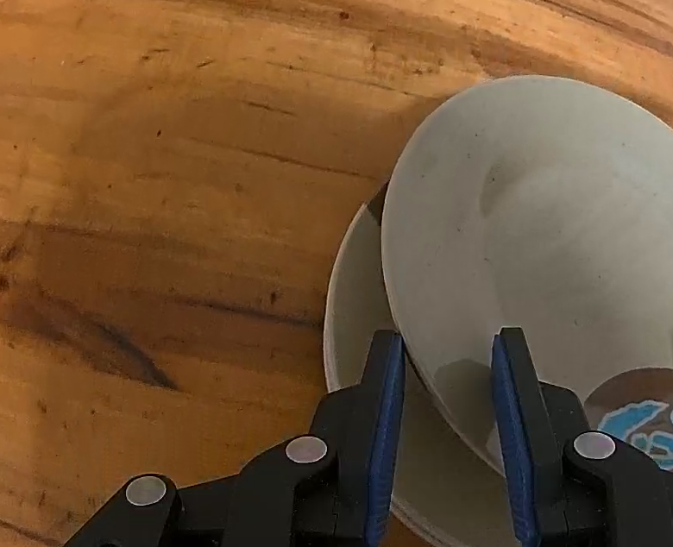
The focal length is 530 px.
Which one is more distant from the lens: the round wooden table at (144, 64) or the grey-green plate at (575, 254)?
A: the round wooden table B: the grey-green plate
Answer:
A
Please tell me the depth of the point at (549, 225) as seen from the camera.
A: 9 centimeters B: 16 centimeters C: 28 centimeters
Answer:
B
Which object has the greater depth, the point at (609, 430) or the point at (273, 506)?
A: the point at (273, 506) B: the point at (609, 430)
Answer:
B
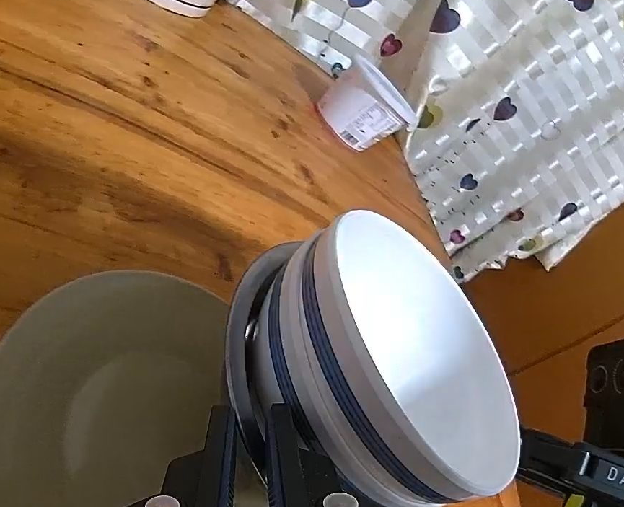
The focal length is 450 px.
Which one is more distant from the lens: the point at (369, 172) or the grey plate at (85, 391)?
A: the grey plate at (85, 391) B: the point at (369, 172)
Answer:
B
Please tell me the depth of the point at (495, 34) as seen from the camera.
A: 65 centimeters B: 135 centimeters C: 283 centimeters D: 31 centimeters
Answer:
A
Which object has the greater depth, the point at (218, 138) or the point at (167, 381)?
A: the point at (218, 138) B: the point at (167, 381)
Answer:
A
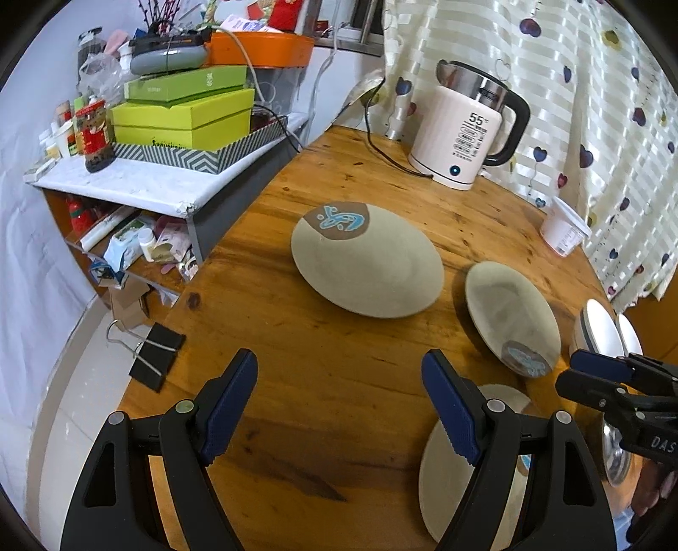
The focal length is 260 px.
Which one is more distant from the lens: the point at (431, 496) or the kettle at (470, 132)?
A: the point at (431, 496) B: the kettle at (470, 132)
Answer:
B
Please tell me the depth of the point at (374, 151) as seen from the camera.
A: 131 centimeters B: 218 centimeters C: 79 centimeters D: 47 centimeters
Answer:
D
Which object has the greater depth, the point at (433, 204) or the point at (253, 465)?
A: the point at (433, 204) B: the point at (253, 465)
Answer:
A
